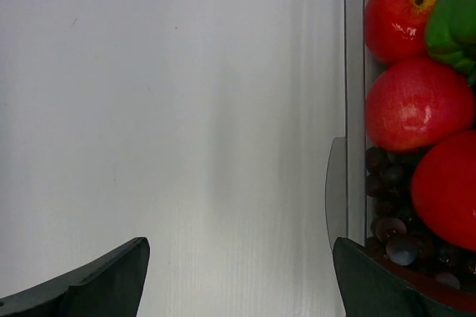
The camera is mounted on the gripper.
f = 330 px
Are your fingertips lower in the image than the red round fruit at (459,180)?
Yes.
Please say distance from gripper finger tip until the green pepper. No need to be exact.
From the fingertips, the distance to the green pepper comes to 18 cm.
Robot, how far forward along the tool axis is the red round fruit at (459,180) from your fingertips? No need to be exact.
The forward distance from the fingertips along the approach axis to the red round fruit at (459,180) is 6 cm.
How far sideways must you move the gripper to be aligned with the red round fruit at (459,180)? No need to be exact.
The left/right displacement of the red round fruit at (459,180) relative to the tool tip is 14 cm to the right.
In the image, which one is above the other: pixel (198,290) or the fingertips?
The fingertips appear above pixel (198,290) in the image.
